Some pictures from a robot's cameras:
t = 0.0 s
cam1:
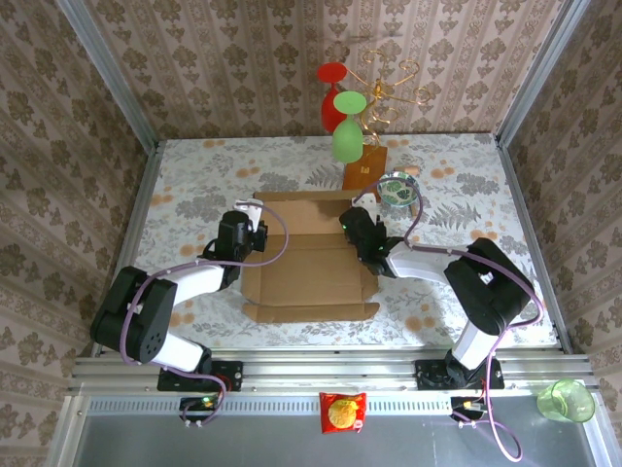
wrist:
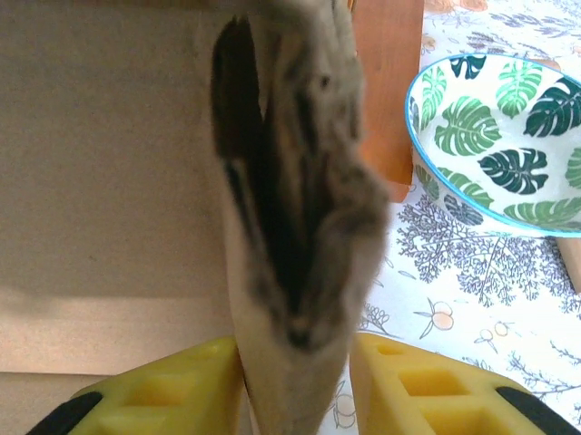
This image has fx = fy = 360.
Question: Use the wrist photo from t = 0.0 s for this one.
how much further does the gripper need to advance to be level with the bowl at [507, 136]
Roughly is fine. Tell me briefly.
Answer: Roughly 16 centimeters ahead of the tips.

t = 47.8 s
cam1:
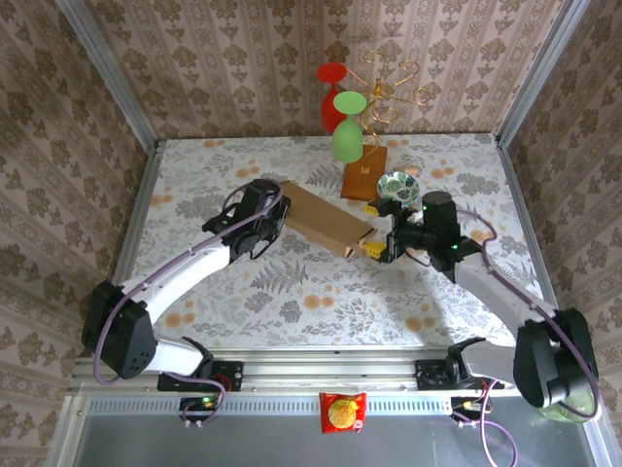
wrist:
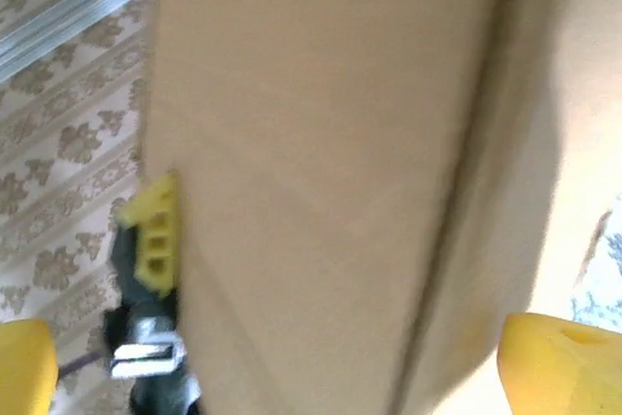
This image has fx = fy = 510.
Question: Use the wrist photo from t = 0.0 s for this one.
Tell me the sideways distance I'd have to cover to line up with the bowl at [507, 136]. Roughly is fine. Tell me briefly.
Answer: Looks like 14 centimeters to the right.

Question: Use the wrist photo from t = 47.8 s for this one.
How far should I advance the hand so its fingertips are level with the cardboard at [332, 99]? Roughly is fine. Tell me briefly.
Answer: About 5 centimeters.

